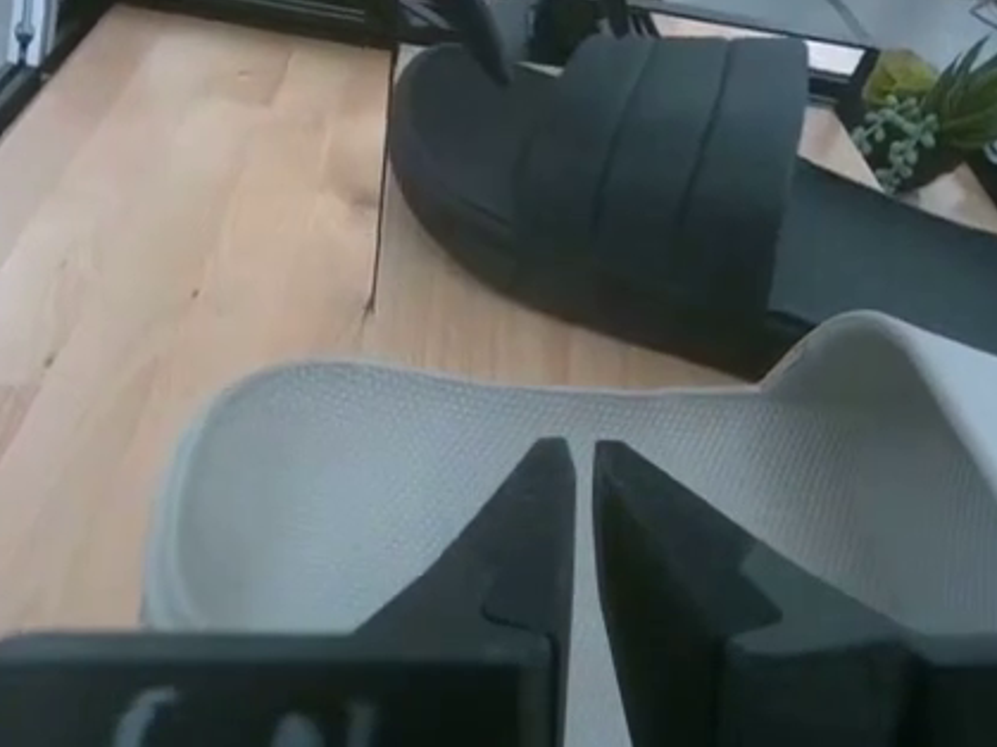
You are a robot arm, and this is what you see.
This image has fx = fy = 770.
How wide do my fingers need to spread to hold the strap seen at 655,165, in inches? 2.7 in
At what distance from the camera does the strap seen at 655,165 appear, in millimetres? 200 mm
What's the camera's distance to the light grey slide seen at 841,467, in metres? 0.157 m
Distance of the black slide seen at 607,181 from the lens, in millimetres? 202 mm
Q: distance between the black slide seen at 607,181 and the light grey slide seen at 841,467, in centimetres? 9.2 cm
